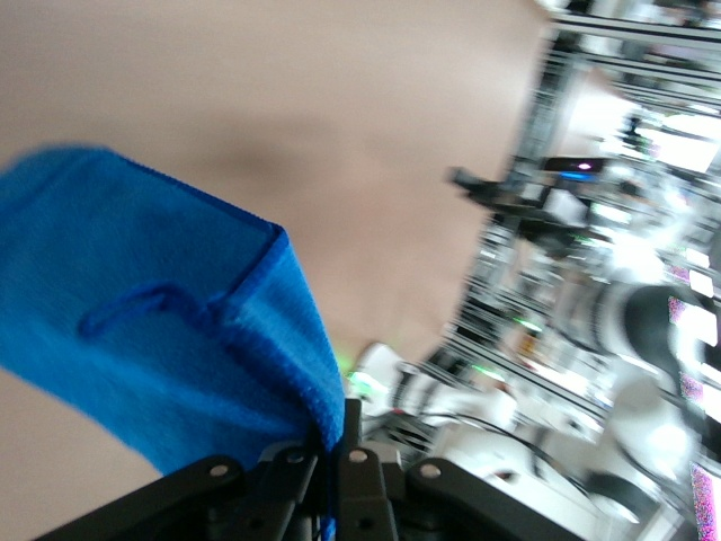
**Question:** Say the depth of point (25, 140). [cm]
**Answer:** Point (25, 140) is at a depth of 37.4 cm.

**Question:** How much distance separates the camera from point (265, 193) in cm?
**Answer:** The estimated depth of point (265, 193) from the camera is 63.8 cm.

**Question:** Which is nearer in depth, point (507, 51) or point (661, 468)?
**Answer:** Between point (507, 51) and point (661, 468), the one more in the foreground is point (661, 468).

